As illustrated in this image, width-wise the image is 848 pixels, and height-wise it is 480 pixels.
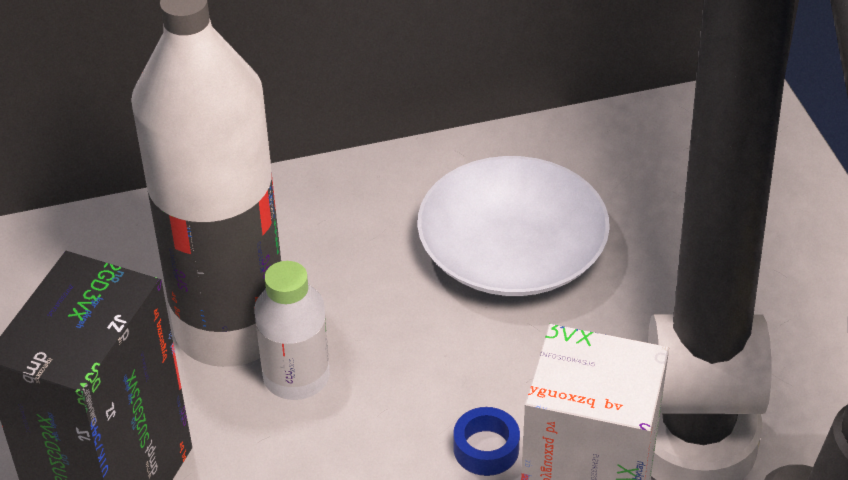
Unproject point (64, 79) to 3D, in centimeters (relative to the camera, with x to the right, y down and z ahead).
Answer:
(-27.9, -12.5, 129.4)

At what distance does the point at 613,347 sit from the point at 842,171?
476 millimetres

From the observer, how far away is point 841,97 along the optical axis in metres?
2.400

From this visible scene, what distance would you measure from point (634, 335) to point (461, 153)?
243mm

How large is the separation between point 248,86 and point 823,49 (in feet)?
5.094

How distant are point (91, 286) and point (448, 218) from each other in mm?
364

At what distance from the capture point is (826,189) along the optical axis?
1383mm

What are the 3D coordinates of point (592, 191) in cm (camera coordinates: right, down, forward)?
(13.5, -3.9, 133.7)

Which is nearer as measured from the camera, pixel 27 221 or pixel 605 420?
pixel 605 420

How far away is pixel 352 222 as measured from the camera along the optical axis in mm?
1363

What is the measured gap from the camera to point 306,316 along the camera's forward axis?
118.2 cm

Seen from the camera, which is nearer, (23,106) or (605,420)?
(605,420)

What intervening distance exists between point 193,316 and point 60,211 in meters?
0.217

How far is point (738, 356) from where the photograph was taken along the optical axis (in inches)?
43.41

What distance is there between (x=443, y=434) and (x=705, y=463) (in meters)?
0.191

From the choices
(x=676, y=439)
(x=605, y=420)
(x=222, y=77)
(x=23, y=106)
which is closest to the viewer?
(x=605, y=420)

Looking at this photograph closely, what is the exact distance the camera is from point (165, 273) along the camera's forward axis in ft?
3.989

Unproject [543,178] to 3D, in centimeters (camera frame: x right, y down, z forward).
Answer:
(9.8, -5.0, 136.4)

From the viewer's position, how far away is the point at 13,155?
1.333m

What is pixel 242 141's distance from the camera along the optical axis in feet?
3.645

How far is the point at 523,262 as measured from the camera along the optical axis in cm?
132.4

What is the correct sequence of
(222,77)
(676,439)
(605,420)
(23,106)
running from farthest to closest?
1. (23,106)
2. (676,439)
3. (222,77)
4. (605,420)

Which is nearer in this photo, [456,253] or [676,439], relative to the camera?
[676,439]
